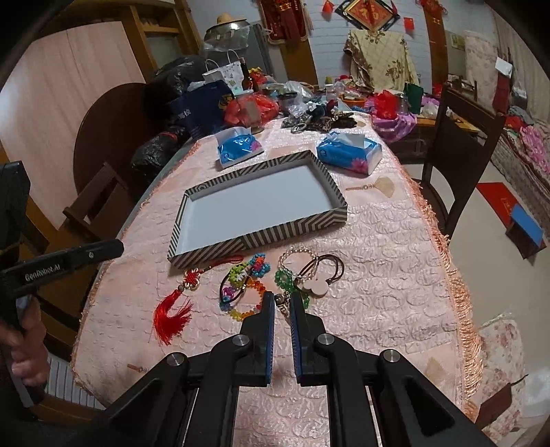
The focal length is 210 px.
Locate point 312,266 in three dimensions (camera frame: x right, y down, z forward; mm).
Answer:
(54, 33, 314)

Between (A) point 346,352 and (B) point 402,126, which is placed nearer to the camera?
(A) point 346,352

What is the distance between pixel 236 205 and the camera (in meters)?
0.453

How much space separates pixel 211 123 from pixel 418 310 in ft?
3.421

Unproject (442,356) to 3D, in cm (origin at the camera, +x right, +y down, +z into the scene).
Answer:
(20.8, 14.1, 17.6)

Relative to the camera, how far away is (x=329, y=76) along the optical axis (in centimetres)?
207.4

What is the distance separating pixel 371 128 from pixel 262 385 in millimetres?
761

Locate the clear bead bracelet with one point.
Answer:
(297, 256)

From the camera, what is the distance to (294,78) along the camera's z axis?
211.9 centimetres

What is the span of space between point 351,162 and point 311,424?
0.474 meters

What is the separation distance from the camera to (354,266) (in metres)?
0.297

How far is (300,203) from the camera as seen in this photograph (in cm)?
40.6

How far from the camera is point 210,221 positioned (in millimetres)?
442

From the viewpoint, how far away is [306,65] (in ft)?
6.399

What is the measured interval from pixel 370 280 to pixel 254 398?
222mm

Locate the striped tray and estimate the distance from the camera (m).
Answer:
(261, 237), 0.345 m

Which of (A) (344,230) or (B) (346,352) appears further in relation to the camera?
(A) (344,230)

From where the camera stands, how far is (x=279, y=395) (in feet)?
0.681

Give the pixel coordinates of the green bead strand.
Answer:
(287, 280)

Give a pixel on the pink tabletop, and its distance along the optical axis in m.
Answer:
(378, 248), 0.304 m

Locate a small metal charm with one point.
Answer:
[281, 302]

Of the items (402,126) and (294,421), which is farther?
(402,126)
